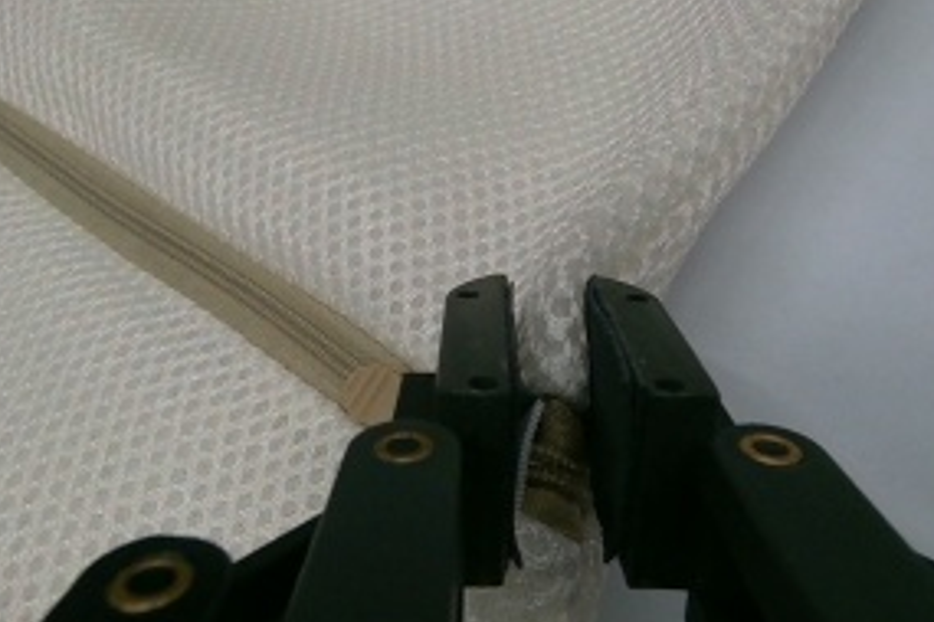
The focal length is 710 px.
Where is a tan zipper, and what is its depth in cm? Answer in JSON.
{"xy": [260, 302], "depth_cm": 14.0}
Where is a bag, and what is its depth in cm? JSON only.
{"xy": [178, 139], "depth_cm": 16.7}
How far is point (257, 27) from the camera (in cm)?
19.0
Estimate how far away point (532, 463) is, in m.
0.094
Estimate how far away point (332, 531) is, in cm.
5.9
